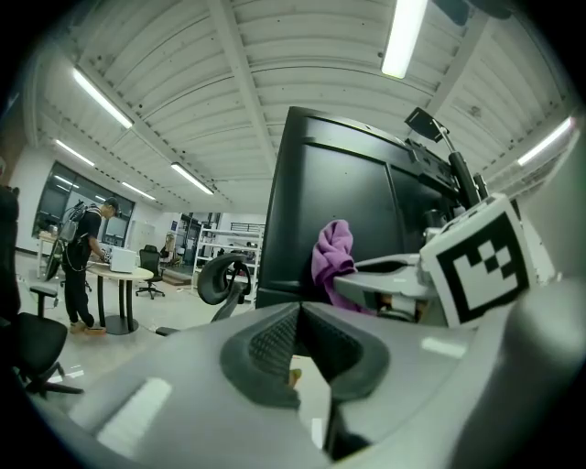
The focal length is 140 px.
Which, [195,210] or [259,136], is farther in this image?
[195,210]

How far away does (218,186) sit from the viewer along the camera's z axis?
3036 millimetres

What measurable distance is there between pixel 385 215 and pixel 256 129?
179.9 centimetres

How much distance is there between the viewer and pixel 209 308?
2447 millimetres

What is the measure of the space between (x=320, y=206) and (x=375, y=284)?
0.18 metres

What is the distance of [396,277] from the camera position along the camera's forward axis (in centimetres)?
10.5

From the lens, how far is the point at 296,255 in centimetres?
23.2

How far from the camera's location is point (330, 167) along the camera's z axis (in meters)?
0.29

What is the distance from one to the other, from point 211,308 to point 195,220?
313.8 centimetres

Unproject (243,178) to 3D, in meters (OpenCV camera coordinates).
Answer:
(-1.100, -1.203, 2.719)

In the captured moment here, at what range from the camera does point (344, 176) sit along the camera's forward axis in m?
0.29

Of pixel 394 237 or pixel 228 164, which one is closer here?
pixel 394 237

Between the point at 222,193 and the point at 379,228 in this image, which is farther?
the point at 222,193

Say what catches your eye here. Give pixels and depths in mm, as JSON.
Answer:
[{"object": "cloth", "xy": [331, 252], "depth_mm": 176}]

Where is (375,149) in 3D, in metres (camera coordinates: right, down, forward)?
(0.236, -0.249, 0.333)

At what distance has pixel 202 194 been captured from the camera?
338.2cm

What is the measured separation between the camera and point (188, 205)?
3.80m

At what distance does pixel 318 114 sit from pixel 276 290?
50.8 centimetres
